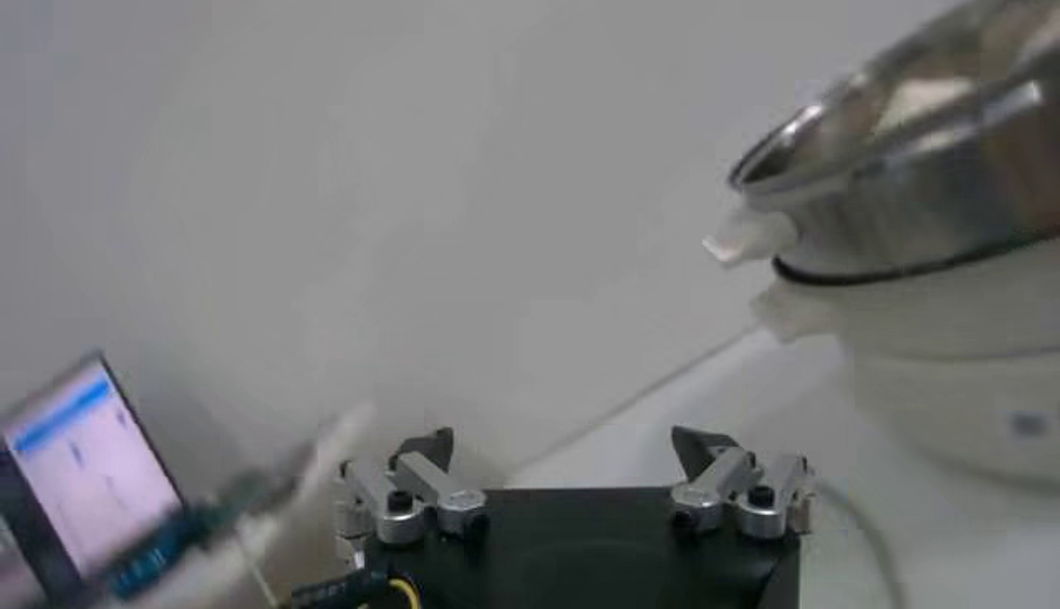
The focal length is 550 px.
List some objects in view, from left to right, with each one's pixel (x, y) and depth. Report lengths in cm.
1. laptop: [83, 484]; 70.9 cm
2. white electric cooker: [908, 215]; 25.1 cm
3. stainless steel pot: [941, 151]; 22.9 cm

